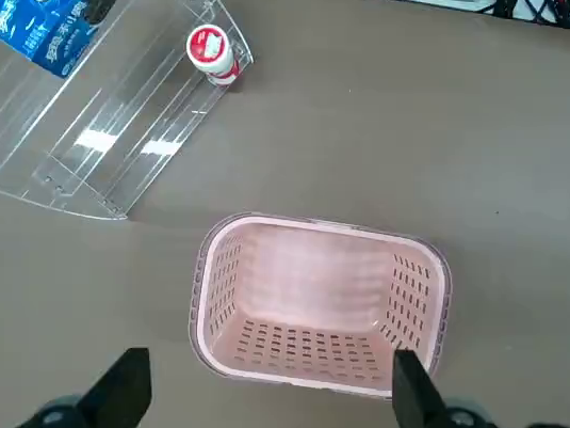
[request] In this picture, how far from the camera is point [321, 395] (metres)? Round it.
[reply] Point [321, 395] appears at a camera distance of 0.67 metres.
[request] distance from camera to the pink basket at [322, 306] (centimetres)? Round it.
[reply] Measured from the camera, the pink basket at [322, 306] is 65 centimetres away.
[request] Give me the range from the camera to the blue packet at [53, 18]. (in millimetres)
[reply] The depth of the blue packet at [53, 18] is 387 millimetres.
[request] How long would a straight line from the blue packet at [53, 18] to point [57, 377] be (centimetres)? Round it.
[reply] A string stretched from the blue packet at [53, 18] to point [57, 377] would measure 55 centimetres.
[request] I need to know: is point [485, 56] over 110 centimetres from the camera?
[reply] no
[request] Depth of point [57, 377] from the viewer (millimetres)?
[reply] Point [57, 377] has a depth from the camera of 672 millimetres.
